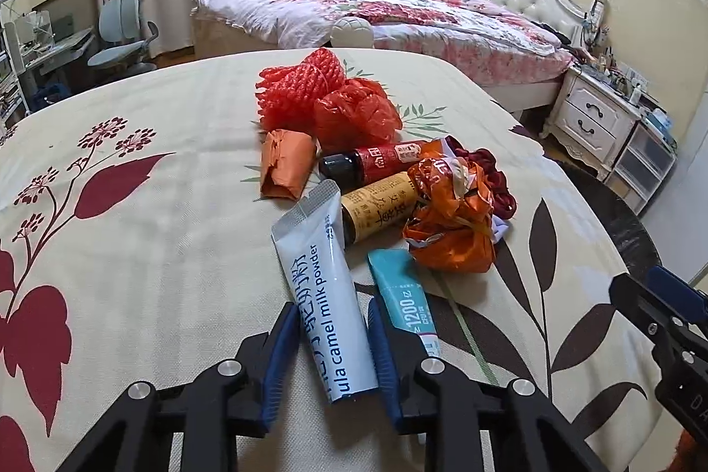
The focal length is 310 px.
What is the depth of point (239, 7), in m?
0.839
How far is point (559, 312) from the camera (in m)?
0.134
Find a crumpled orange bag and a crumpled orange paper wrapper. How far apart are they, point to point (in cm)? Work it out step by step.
Crumpled orange bag: pixel (454, 218), depth ≈ 12.7 cm
Crumpled orange paper wrapper: pixel (286, 166), depth ≈ 16.9 cm
Offset in the image plane ≈ 8.5 cm
Depth offset = 16.9 - 12.7 = 4.2 cm
Straight-line distance = sqrt(offset in the image plane^2 + depth offset^2) = sqrt(8.5^2 + 4.2^2) = 9.5 cm
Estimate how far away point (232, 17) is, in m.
0.871
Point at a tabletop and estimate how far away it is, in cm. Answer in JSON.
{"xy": [139, 248], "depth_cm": 14.4}
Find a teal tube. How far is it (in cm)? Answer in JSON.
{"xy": [406, 293], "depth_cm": 13.0}
